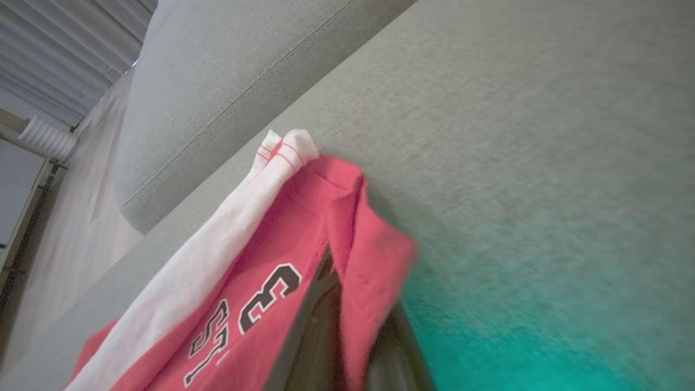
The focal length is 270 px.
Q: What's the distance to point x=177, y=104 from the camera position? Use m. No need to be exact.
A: ~0.37 m
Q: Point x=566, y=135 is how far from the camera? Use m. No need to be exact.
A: ~0.09 m
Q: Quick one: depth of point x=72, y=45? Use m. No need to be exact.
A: ~2.37 m
